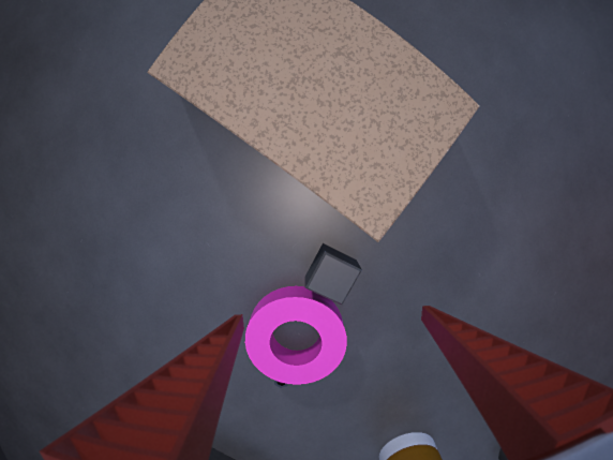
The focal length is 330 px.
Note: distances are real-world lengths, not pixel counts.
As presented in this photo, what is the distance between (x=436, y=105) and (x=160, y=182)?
0.17m

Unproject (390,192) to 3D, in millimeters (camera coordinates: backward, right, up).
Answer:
(-152, 40, 18)

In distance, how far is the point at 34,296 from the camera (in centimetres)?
20.9

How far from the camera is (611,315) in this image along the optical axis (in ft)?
0.71

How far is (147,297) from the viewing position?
20.8 centimetres

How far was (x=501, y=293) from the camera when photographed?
209 mm

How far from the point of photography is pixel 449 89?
143 millimetres

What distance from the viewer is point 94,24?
17.3 centimetres

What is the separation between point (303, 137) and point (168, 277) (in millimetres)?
130

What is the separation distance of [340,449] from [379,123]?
0.814ft

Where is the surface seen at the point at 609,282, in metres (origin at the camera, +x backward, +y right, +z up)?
(-0.210, 0.276, -0.047)

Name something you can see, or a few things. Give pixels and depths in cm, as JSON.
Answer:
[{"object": "block", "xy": [332, 273], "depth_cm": 18.0}, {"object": "box", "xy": [318, 92], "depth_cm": 14.3}]

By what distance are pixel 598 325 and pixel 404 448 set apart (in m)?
0.21

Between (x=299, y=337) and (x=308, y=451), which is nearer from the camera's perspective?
(x=299, y=337)

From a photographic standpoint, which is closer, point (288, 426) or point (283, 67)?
point (283, 67)

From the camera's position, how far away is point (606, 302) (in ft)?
0.70

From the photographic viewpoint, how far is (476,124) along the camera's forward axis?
0.19 meters

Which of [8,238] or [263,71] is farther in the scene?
[8,238]
